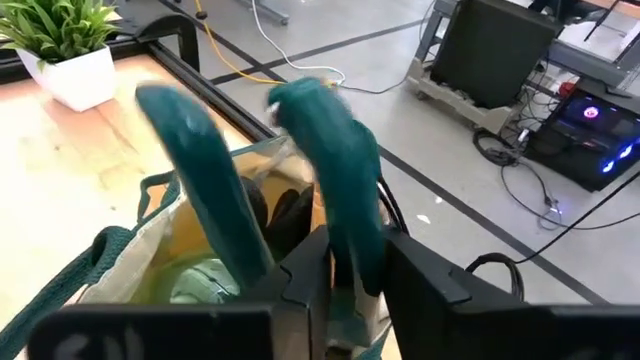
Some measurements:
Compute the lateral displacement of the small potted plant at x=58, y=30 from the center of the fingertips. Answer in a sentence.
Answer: I need to move sideways to line up with the small potted plant at x=58, y=30, and the move is 277mm to the left.
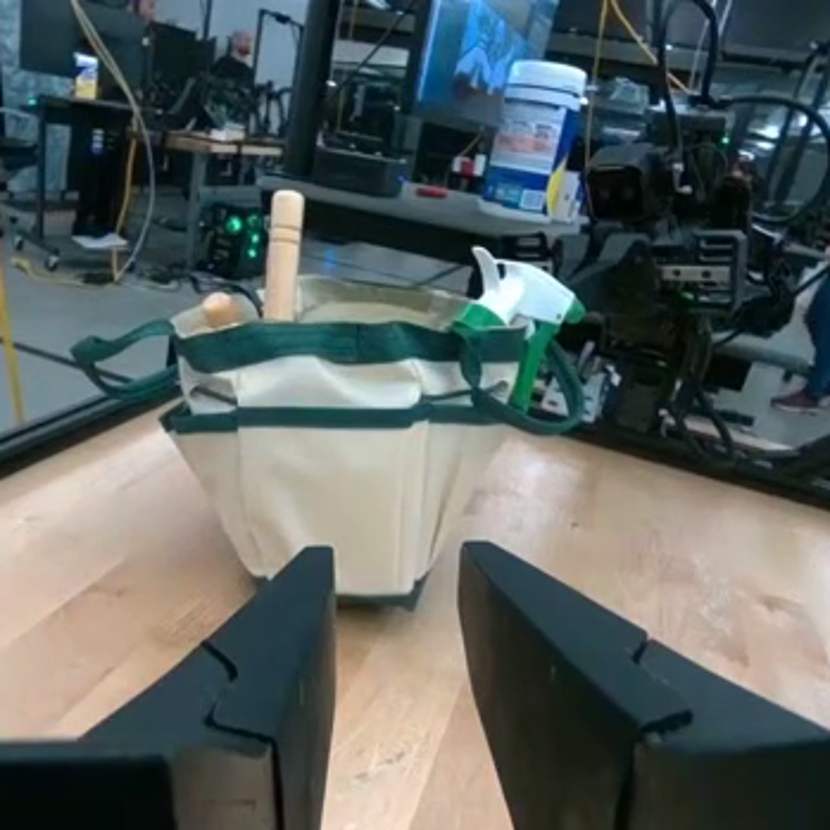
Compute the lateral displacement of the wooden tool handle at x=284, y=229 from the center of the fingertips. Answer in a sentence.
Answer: I need to move sideways to line up with the wooden tool handle at x=284, y=229, and the move is 29mm to the left.
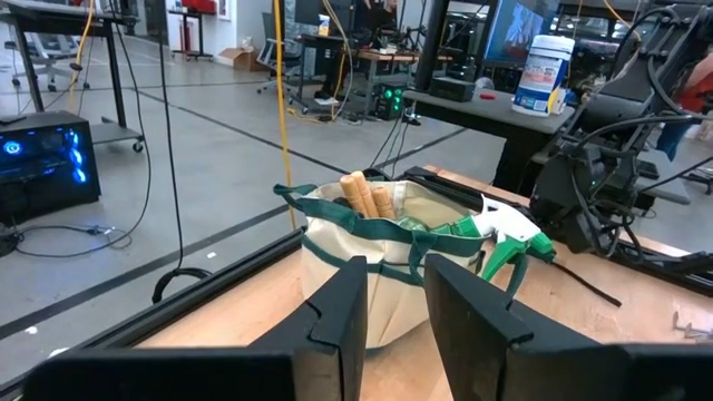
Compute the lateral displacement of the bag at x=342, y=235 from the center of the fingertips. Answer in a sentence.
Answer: I need to move sideways to line up with the bag at x=342, y=235, and the move is 27mm to the left.
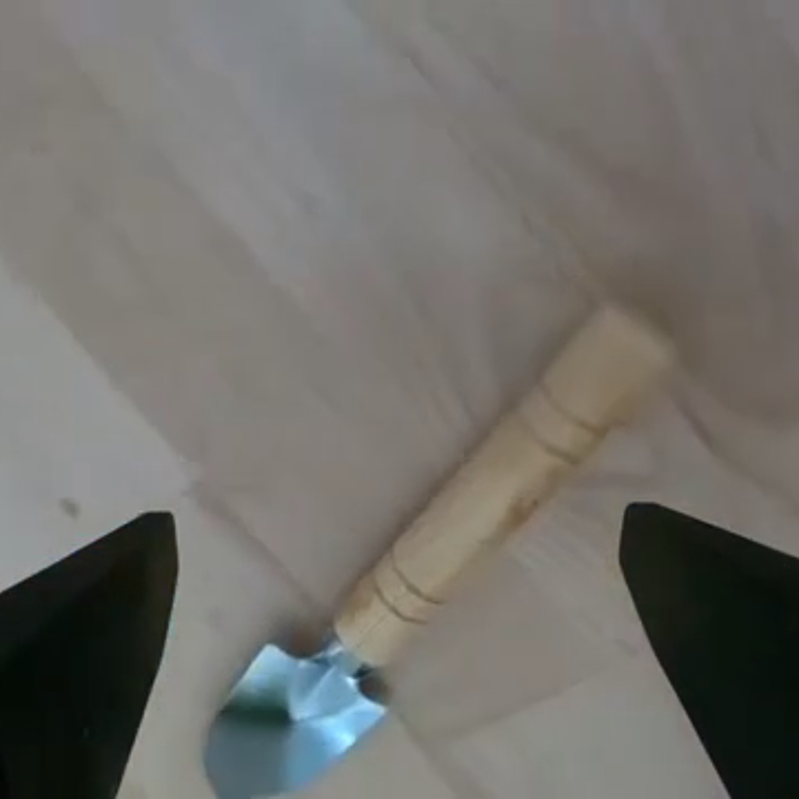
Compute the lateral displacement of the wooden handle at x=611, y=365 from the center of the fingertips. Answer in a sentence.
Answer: I need to move sideways to line up with the wooden handle at x=611, y=365, and the move is 42mm to the right.
